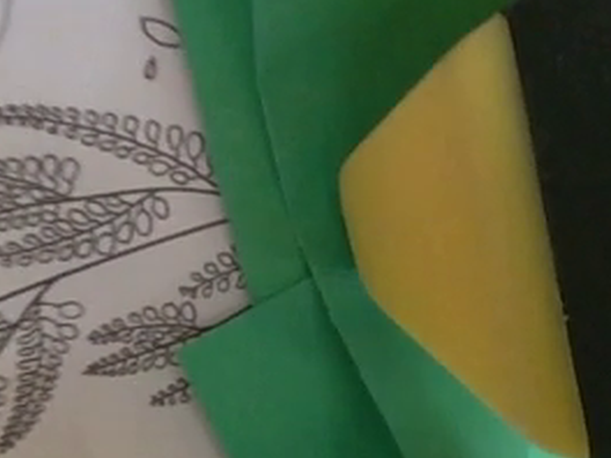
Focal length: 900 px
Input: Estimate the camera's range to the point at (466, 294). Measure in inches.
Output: 3.0
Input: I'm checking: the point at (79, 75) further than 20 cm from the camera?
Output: no
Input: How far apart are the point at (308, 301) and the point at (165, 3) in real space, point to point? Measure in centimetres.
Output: 3.6
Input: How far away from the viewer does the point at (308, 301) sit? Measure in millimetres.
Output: 106
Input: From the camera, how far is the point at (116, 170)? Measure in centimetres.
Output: 9.9
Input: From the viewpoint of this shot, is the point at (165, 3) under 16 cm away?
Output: yes
